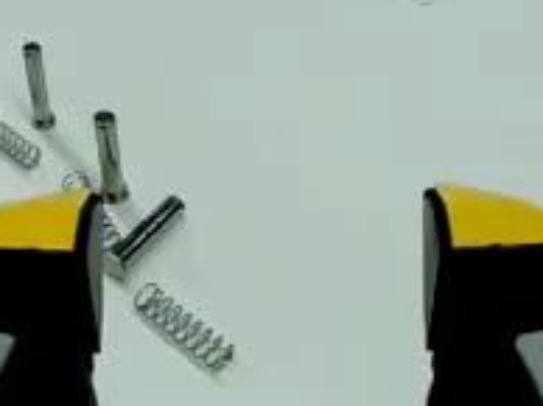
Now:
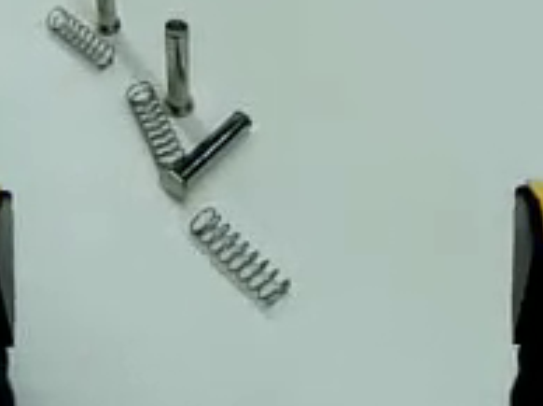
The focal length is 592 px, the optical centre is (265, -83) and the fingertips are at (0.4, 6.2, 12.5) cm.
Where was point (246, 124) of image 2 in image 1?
[179, 207]
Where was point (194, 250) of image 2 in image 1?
[140, 324]
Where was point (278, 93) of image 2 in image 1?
[208, 176]
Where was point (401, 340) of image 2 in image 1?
[347, 395]
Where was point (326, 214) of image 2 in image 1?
[263, 285]
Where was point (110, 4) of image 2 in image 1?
[43, 99]
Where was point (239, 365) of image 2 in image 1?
out of view
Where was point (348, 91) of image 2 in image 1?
[276, 170]
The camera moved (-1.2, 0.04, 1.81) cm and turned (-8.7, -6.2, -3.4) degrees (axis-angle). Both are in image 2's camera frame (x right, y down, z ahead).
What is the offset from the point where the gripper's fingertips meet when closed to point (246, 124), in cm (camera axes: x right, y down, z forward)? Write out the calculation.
Same point in image 1: (179, 207)
Lens distortion: too large to triangulate
Estimated depth ≈ 29.2 cm
Right of the camera ≈ -1.0 cm
Down from the camera ≈ 10.7 cm
From the fingertips = (right, down, depth) - fingertips = (-1.0, 10.7, 29.2) - (0.4, 6.2, 12.5) = (-1.4, 4.5, 16.7) cm
Between the fingers? no
